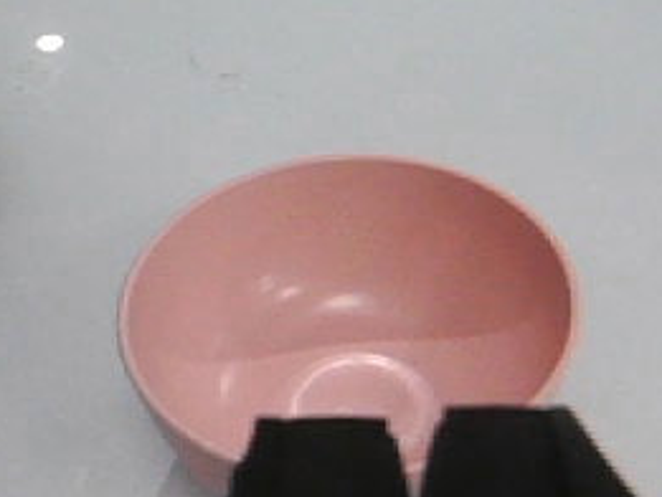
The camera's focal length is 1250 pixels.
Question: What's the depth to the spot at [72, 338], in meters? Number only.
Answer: 0.438

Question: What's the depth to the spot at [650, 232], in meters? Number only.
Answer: 0.468

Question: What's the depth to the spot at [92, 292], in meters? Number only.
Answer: 0.455

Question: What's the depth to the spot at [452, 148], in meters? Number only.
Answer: 0.514

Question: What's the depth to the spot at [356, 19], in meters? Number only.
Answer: 0.596

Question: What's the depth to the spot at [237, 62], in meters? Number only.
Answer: 0.570

